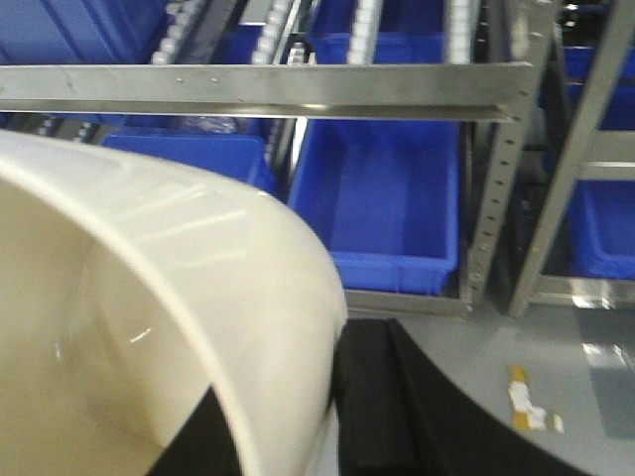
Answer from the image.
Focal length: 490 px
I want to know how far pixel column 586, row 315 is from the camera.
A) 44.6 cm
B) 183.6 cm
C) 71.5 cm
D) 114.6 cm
D
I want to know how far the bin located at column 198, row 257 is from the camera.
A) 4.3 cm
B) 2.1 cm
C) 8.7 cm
C
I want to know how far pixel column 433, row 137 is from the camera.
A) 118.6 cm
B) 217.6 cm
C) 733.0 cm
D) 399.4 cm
A
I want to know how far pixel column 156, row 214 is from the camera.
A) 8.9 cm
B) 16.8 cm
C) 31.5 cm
A
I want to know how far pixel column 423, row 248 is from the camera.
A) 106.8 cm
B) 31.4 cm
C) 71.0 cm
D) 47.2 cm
A
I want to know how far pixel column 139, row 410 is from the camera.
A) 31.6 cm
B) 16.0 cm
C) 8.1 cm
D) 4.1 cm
B
